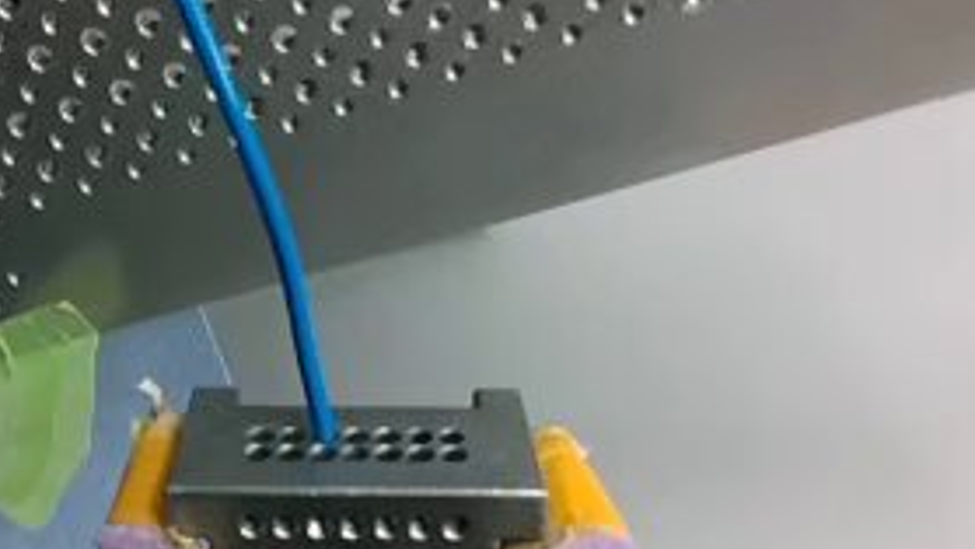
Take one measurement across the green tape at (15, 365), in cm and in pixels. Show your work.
Real span ~ 8.7 cm
Opposite edges: (8, 319), (42, 523)
Span in the image = sqrt((42 - 8)**2 + (523 - 319)**2) = 207 px
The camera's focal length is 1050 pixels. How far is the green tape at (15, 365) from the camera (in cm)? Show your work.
Distance = focal length * real span / span in the image = 1050 * 8.7 / 207 = 44.1 cm
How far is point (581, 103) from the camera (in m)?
0.36
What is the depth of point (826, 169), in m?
0.42
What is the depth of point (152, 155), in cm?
37.9
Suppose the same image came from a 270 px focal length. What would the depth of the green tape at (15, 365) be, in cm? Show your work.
Distance = focal length * real span / span in the image = 270 * 8.7 / 207 = 11.3 cm
